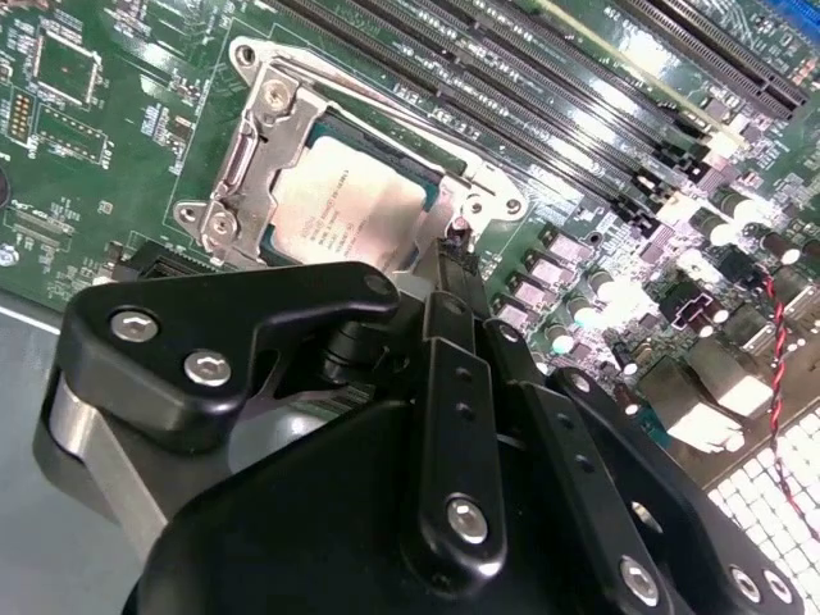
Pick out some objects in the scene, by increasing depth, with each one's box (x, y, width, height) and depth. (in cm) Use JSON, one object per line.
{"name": "green motherboard", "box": [0, 0, 820, 384], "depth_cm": 15.7}
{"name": "red black twisted wire", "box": [765, 275, 55, 267], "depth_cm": 16.1}

